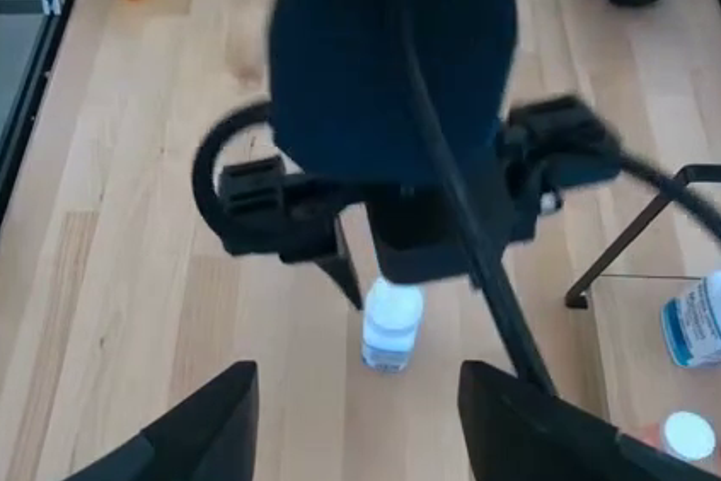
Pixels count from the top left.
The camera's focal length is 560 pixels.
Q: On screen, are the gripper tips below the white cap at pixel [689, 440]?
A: no
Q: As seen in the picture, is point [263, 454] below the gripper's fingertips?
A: yes
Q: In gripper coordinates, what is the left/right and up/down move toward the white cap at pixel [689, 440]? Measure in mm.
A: right by 207 mm; down by 135 mm
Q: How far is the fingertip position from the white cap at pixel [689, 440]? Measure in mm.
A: 296 mm
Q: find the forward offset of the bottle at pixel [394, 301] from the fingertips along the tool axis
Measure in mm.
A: 253 mm
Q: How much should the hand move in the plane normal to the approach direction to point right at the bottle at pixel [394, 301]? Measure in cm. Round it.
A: right by 5 cm; down by 9 cm
